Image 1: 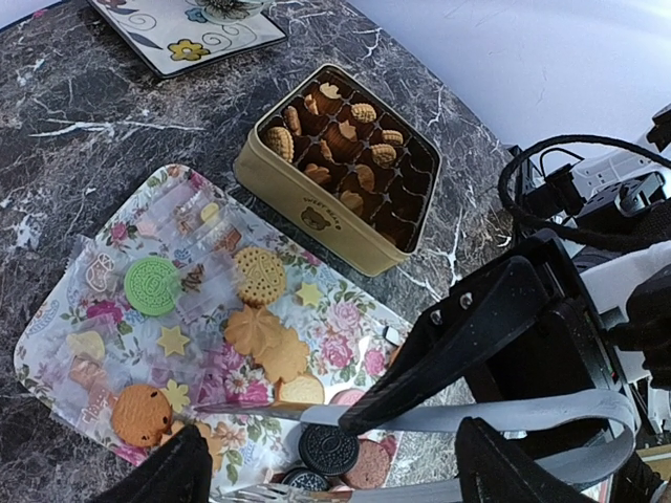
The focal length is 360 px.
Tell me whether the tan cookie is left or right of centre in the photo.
Left.
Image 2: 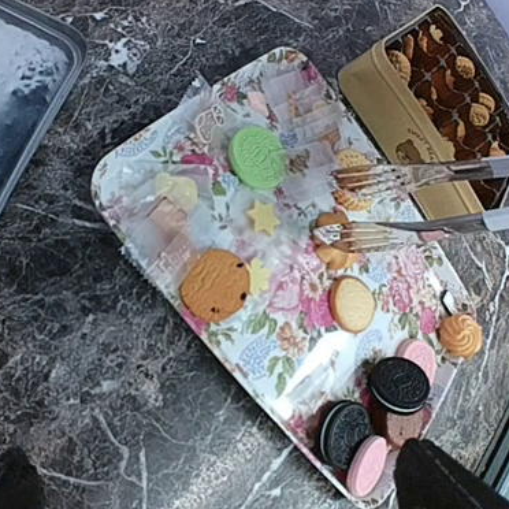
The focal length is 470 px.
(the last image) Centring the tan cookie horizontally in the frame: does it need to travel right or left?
Left.
